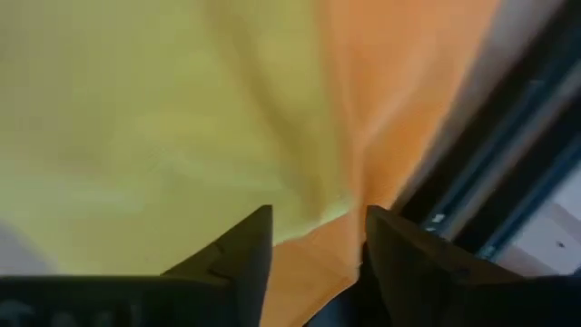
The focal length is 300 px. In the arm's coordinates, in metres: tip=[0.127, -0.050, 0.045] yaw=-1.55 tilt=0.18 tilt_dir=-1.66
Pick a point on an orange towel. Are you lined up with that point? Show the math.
Orange towel: pixel (399, 109)
Spot straight below the gripper: (295, 165)
Gap right in the picture: about 0.054 m
Gap up in the picture: about 0.029 m
Picture right, in the arm's axes = (cos(yaw), sin(yaw)) = (cos(-1.55), sin(-1.55)) = (0.021, -1.000)
Picture up, in the arm's axes = (-sin(yaw), cos(yaw)) = (1.000, 0.021)
Move = gap right * picture right + gap up * picture up = 0.054 * (0.021, -1.000) + 0.029 * (1.000, 0.021) = (0.030, -0.053) m
New position = tip + move = (0.127, -0.050) + (0.030, -0.053) = (0.157, -0.103) m
Distance to move = sqrt(0.030^2 + (-0.053)^2) = 0.061 m
Lined up (within 0.02 m)? 0.061 >= 0.02, so no
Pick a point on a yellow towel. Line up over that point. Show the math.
Yellow towel: pixel (137, 119)
Spot straight below the gripper: (295, 165)
Gap right in the picture: about -0.075 m
Gap up in the picture: about 0.026 m
Picture right, in the arm's axes = (cos(yaw), sin(yaw)) = (cos(-1.55), sin(-1.55)) = (0.021, -1.000)
Picture up, in the arm's axes = (-sin(yaw), cos(yaw)) = (1.000, 0.021)
Move = gap right * picture right + gap up * picture up = -0.075 * (0.021, -1.000) + 0.026 * (1.000, 0.021) = (0.024, 0.076) m
New position = tip + move = (0.127, -0.050) + (0.024, 0.076) = (0.151, 0.026) m
Distance to move = sqrt(0.024^2 + 0.076^2) = 0.080 m
Lined up already (within 0.02 m)? 0.080 >= 0.02, so no
